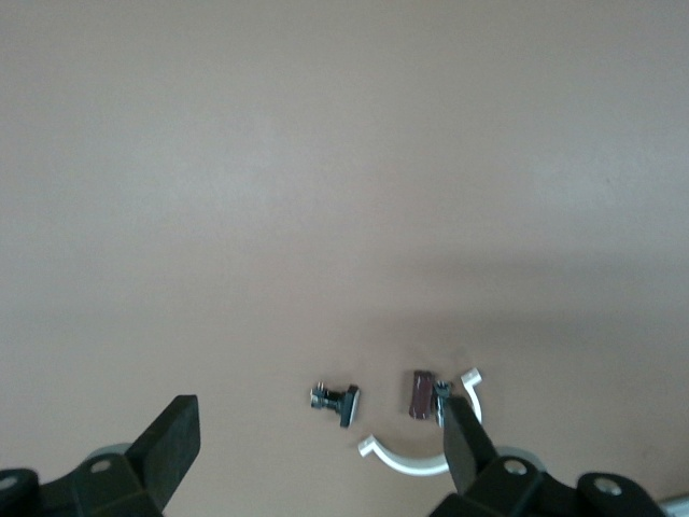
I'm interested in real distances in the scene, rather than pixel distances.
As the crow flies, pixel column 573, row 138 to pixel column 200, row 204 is 19.9 inches.
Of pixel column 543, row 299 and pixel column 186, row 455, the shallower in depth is pixel column 186, row 455.
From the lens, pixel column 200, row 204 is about 22.6 inches away.
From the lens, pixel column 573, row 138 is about 21.3 inches away.
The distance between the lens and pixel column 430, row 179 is 21.9 inches.
